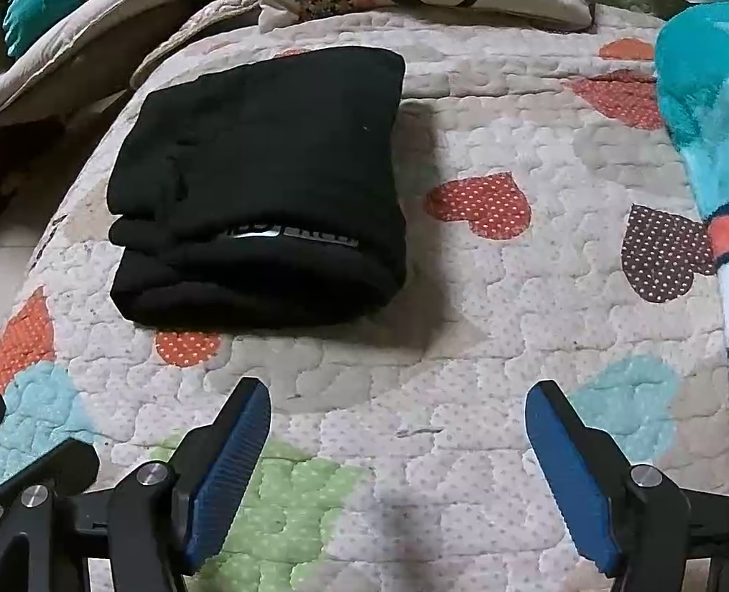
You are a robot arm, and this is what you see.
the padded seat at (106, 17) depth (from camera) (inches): 17
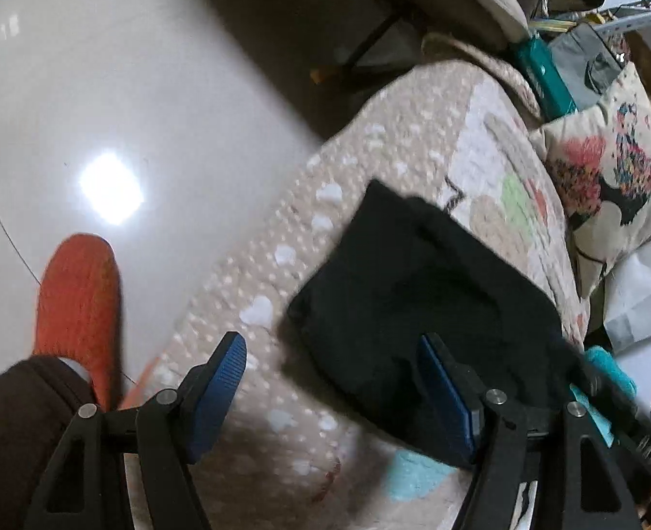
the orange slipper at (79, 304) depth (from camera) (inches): 10
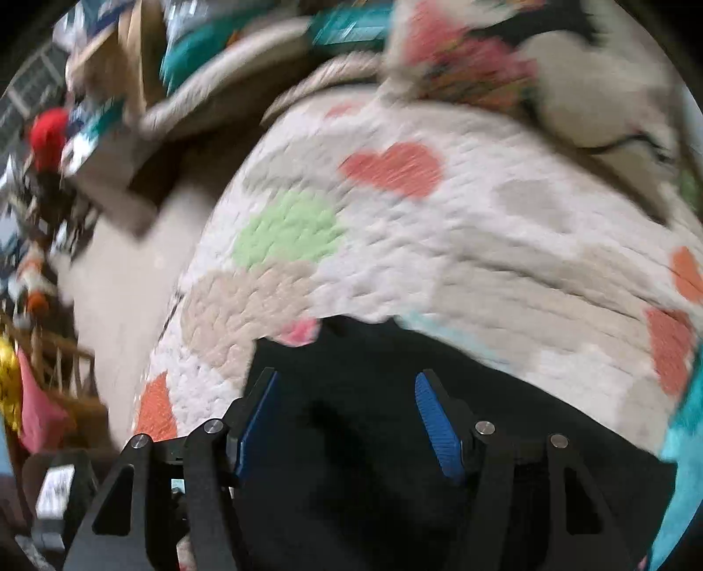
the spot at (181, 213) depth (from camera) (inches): 33
